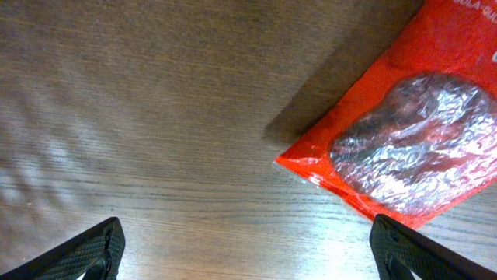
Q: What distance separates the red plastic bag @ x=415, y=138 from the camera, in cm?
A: 14.0 centimetres
